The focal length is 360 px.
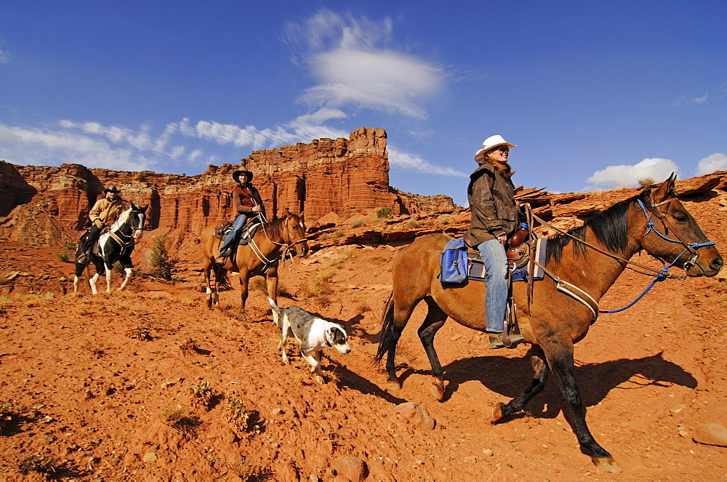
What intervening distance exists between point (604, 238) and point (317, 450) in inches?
183

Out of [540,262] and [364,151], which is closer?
[540,262]

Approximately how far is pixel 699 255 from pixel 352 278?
16102 mm

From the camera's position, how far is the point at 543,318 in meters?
4.91

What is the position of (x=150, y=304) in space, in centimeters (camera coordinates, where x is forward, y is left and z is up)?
(874, 518, -154)

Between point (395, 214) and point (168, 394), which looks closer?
point (168, 394)

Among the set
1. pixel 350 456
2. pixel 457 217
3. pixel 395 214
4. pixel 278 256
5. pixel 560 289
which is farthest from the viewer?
pixel 395 214

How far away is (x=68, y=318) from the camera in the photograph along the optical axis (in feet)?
21.9

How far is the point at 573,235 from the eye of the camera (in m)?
5.26

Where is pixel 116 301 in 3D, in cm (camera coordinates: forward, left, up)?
(843, 578, -141)

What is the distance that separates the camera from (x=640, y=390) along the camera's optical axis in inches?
238

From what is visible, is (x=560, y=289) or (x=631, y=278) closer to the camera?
(x=560, y=289)

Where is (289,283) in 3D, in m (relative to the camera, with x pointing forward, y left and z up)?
(20.17, 4.13, -2.36)

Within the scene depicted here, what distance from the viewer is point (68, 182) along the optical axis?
65.2 meters

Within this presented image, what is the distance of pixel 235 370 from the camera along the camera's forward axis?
17.4 feet

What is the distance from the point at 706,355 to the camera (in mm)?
6469

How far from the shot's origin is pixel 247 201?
995cm

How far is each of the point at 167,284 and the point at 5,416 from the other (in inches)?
593

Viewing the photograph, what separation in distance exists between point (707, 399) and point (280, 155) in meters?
65.5

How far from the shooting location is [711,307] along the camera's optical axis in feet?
27.2

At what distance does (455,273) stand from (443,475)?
2660mm

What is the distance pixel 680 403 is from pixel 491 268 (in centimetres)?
366

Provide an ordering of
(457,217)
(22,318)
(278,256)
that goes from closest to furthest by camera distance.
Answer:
1. (22,318)
2. (278,256)
3. (457,217)
